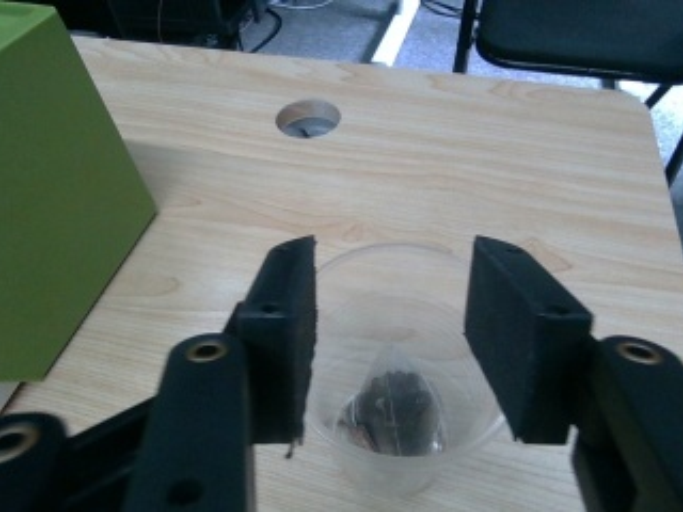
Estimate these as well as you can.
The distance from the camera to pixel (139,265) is 27.4 cm.
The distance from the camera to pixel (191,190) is 31.3 cm.
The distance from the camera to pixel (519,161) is 31.5 cm.
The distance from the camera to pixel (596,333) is 23.2 cm.
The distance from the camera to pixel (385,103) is 36.4 cm.
